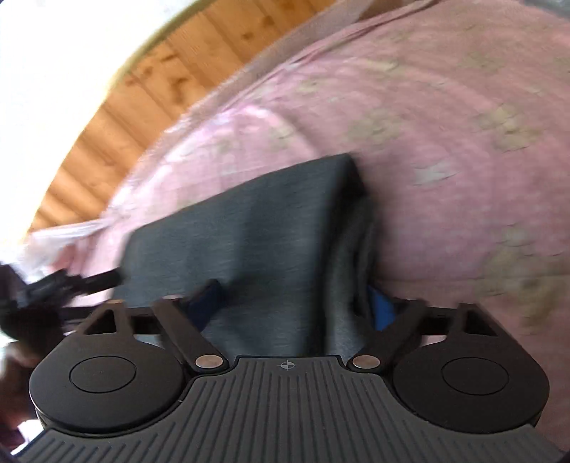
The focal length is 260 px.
1. Could you figure out which of point <490, 171> and point <232, 403> is farther away? Tell me briefly.
Farther: point <490, 171>
2. For point <299, 112> and point <174, 122>, whose distance to the camera is larger? Tell me briefly.
Probably point <174, 122>.
3. How big is the depth gap between point <148, 55> and point <475, 239>? Tell me briefly.
22 centimeters behind.
4. Depth to point <149, 176>, please. Tell me briefly.
52 centimeters from the camera.
5. Judging from the image, how far is point <148, 55> from point <299, 112>? Answer in a sentence.
I get 33 centimeters.
